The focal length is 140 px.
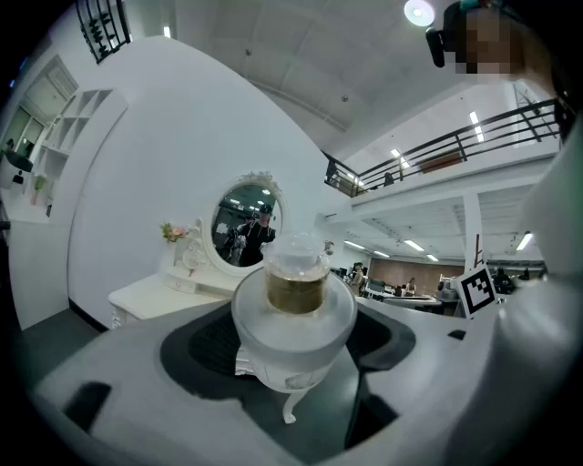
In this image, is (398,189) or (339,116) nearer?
(398,189)

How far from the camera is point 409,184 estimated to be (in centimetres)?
202.0

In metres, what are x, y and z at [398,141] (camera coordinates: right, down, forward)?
(3.784, -3.236, 3.614)

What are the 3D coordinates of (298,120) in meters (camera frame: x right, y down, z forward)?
(0.233, -3.921, 4.026)

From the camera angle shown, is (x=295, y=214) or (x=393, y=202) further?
(x=393, y=202)

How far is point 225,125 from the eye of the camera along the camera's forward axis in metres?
0.831

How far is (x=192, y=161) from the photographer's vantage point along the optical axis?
2.440 feet

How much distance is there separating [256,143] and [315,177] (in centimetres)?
54.6

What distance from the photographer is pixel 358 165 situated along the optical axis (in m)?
4.706

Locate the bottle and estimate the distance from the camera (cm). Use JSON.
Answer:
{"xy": [295, 293], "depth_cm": 7.5}

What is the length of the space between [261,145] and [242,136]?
0.162m

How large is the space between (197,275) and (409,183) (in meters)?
3.274

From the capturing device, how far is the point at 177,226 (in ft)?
2.075

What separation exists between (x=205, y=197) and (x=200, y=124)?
60.9 cm

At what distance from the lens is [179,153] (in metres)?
0.712

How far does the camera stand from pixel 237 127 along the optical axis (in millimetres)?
863

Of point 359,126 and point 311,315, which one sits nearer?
point 311,315

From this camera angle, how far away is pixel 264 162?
3.043ft
